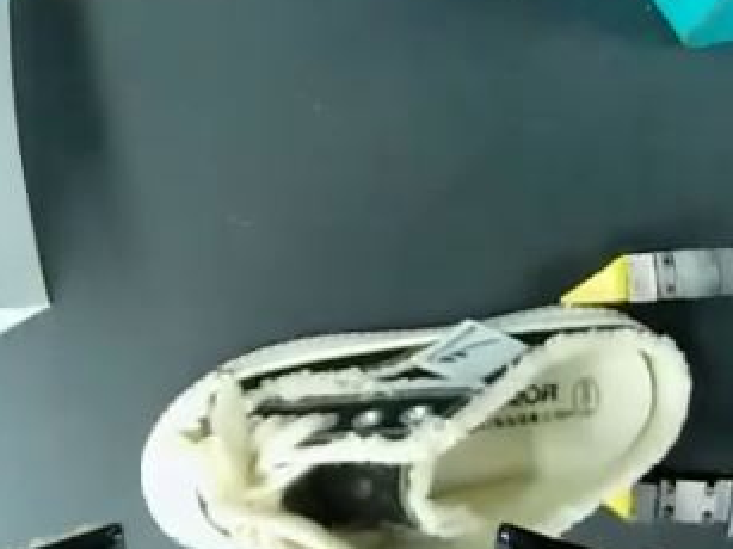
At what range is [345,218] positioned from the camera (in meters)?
0.255

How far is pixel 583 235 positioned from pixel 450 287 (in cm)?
7.3

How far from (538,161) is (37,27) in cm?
36.3

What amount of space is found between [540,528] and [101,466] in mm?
265

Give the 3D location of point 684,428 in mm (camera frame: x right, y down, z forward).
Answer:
(171, 72, 221)

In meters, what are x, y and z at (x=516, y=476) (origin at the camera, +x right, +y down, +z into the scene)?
(0.072, 0.090, 0.213)

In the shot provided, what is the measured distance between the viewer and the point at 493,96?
0.801 ft

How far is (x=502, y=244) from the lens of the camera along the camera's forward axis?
24.2 centimetres

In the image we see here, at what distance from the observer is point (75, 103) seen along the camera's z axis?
285 mm

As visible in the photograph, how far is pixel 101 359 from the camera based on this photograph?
0.277 metres

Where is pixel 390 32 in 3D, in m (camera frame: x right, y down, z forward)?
(0.016, -0.133, 0.253)

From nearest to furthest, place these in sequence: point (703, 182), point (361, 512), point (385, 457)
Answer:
point (385, 457)
point (361, 512)
point (703, 182)

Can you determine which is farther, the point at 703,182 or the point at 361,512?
the point at 703,182

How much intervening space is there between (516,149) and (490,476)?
15.8cm

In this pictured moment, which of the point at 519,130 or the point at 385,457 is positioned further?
the point at 519,130

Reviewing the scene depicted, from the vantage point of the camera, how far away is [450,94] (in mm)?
248

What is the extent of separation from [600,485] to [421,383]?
0.091 metres

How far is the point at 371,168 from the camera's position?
25.4 cm

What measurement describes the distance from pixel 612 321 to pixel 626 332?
0.51 inches

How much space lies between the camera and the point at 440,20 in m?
0.249

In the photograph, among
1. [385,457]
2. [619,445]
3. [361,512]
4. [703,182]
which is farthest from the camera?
[703,182]

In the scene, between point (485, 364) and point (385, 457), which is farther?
point (485, 364)

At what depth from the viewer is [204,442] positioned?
184mm
